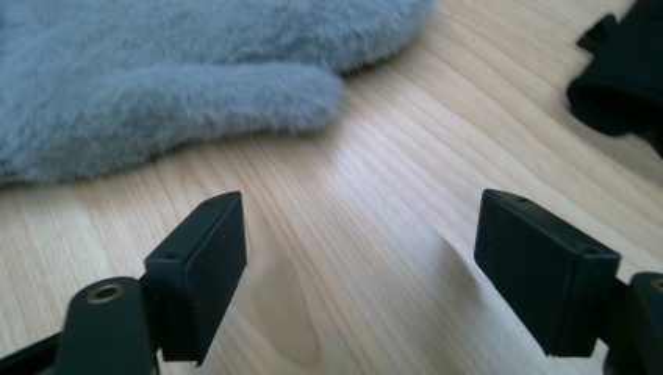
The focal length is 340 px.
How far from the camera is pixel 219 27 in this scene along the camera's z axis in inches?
4.84

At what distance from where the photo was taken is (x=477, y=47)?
15.5cm

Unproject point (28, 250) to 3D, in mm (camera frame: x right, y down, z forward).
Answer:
(-103, 22, 115)

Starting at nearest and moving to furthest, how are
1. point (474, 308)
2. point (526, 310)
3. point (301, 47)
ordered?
point (526, 310), point (474, 308), point (301, 47)

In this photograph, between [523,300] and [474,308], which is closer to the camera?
[523,300]

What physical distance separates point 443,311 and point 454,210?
0.114ft

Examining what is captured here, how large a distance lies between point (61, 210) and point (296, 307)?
3.66 inches

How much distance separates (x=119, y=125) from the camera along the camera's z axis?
4.39 inches

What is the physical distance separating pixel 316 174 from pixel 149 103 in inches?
2.38

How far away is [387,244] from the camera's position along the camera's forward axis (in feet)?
0.374

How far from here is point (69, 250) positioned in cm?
11.5

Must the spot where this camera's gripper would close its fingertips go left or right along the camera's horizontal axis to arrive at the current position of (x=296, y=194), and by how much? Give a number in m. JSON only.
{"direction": "left", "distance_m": 0.021}

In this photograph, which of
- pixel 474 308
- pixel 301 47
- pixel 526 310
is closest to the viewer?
pixel 526 310

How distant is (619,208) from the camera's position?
118 millimetres

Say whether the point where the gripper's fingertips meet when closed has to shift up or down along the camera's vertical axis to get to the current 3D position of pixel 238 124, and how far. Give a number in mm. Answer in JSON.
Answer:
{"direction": "up", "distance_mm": 28}

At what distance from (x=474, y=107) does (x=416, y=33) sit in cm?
4.8

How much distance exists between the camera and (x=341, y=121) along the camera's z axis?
13.8 centimetres

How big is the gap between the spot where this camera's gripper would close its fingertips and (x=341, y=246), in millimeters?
14

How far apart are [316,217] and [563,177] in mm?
92

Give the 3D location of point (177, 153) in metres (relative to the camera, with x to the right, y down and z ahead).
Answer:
(-0.060, -0.013, 0.132)

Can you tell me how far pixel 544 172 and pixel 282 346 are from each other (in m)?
0.110

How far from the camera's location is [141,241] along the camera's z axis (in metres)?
0.116

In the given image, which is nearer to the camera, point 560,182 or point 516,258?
point 516,258

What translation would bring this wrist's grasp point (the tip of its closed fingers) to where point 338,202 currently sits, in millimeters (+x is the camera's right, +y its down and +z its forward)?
(-6, -1, 9)

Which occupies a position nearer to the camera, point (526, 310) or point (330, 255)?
point (526, 310)

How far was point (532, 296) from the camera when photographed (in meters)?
0.071

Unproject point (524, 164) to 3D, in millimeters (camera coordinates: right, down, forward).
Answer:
(73, -8, 127)
